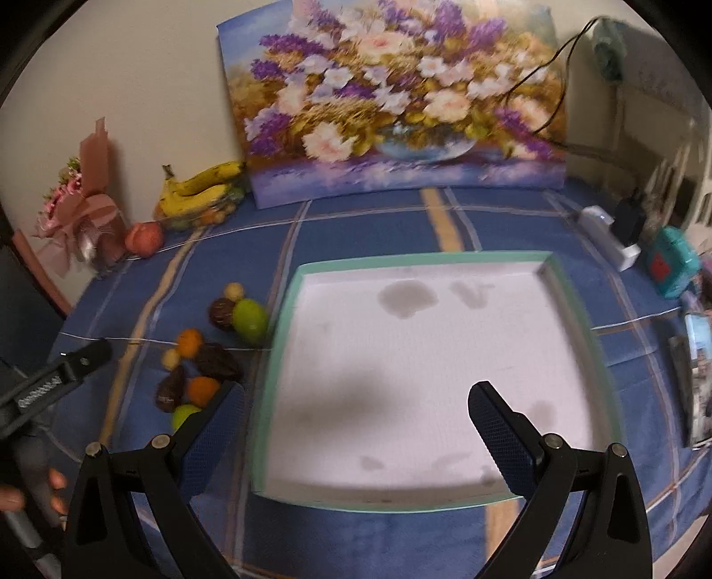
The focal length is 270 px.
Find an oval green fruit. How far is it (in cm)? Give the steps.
Pixel: (250, 322)
Edges: (250, 299), (250, 344)
Size in pixels = 344 − 299 = 45 px
Real size ≈ 4.5 cm
Depth = focal length × real size ÷ size in pixels = 270 × 4.5 ÷ 45 = 27.0 cm
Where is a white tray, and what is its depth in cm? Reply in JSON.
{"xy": [382, 348], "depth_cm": 24.2}
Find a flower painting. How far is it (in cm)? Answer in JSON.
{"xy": [359, 95], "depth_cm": 32.8}
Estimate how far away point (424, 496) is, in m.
0.157
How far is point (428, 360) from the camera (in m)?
0.227
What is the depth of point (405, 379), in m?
0.220
